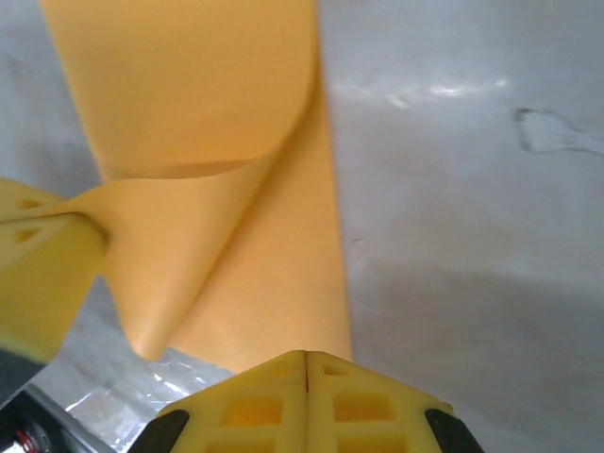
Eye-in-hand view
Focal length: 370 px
Question: distance camera the paper at column 255, row 283
Measure in cm. Return JSON.
Answer: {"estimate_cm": 11.4}

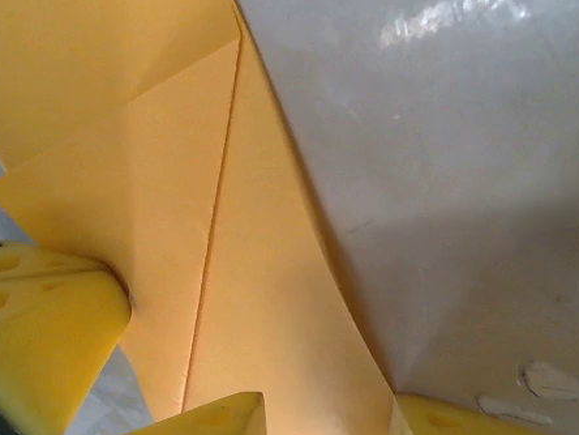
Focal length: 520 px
Question: distance camera the paper at column 287, row 337
Measure in cm. Return JSON.
Answer: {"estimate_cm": 10.0}

